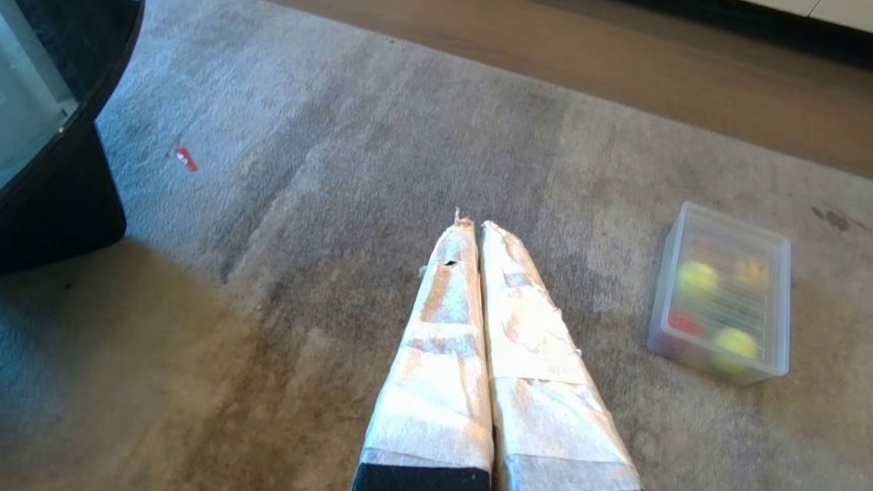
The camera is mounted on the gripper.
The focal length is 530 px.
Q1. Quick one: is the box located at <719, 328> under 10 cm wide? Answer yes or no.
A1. no

